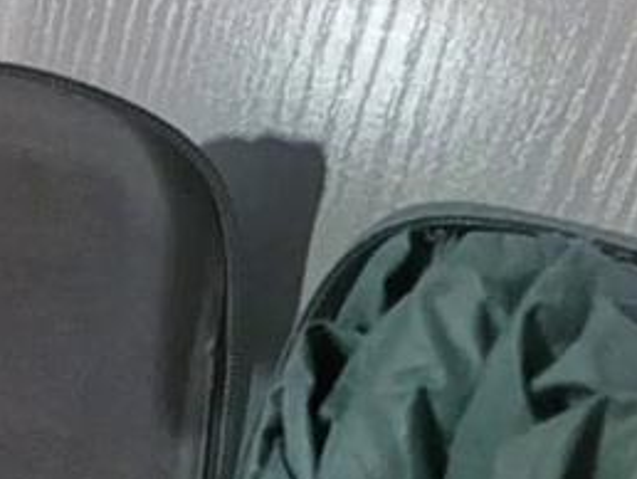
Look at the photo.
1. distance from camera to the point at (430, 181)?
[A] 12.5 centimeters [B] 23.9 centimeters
A
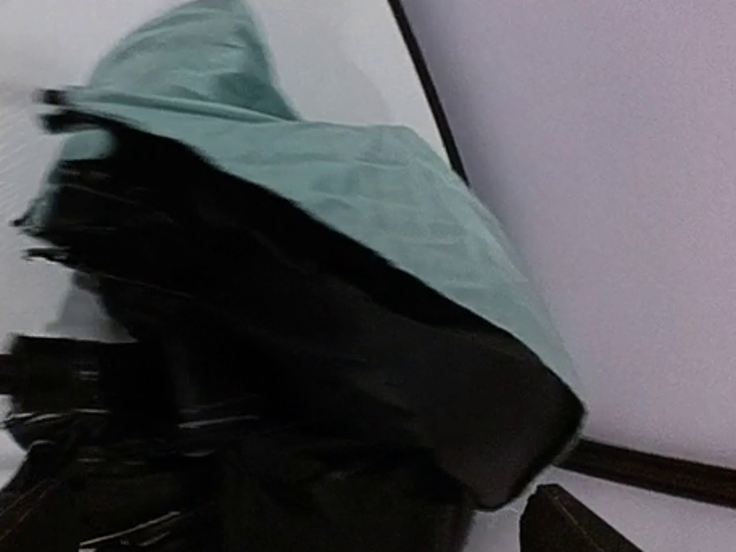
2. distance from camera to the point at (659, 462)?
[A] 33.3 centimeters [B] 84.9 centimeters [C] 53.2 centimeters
C
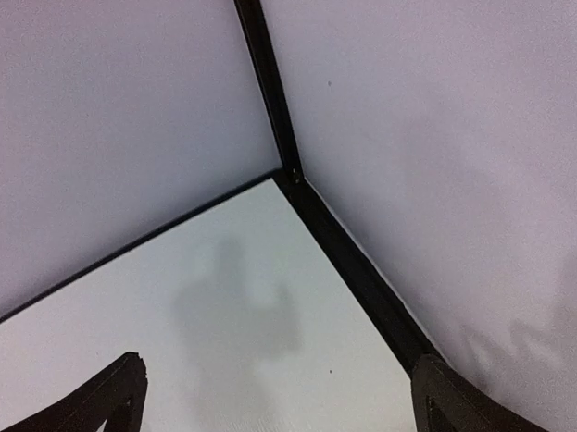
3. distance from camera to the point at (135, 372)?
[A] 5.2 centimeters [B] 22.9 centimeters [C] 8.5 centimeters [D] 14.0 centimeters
C
